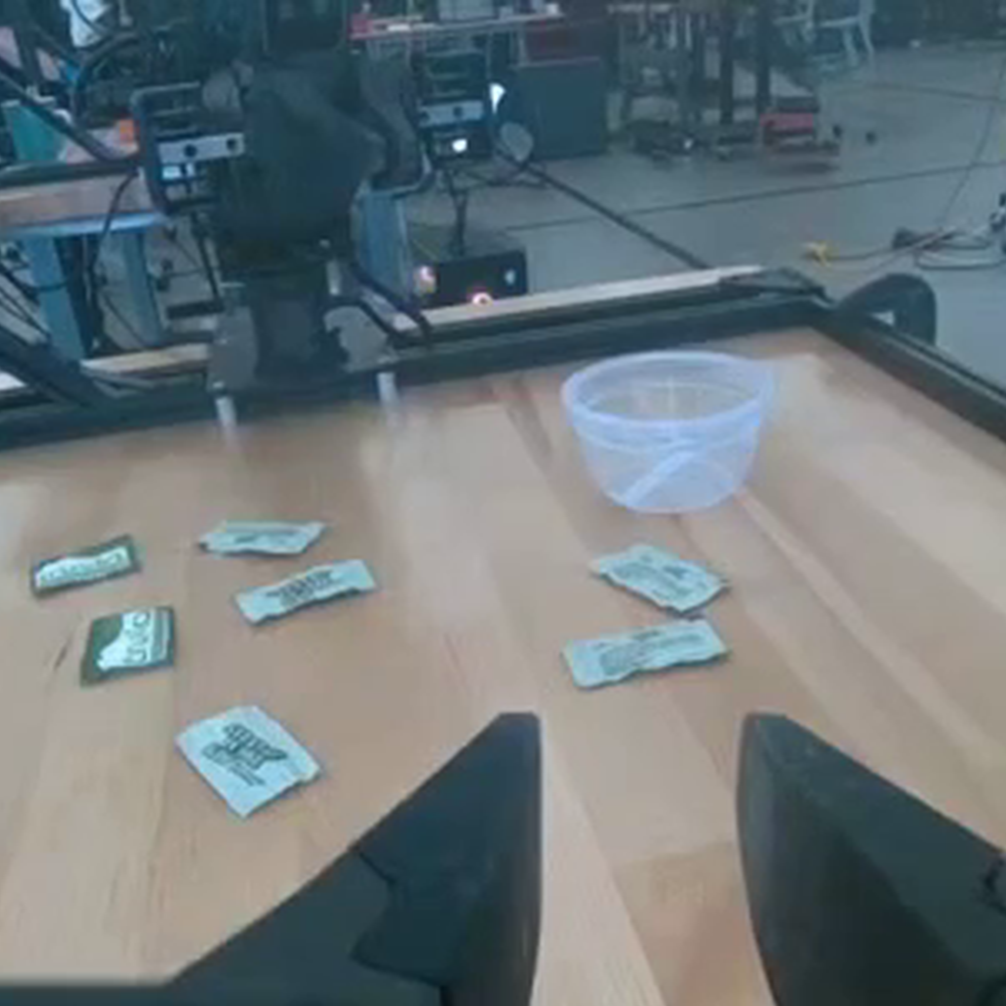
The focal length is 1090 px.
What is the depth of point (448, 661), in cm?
44.0
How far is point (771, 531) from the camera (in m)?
0.513
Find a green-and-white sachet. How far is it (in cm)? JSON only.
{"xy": [684, 644], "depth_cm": 43.4}
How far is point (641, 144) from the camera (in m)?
4.675
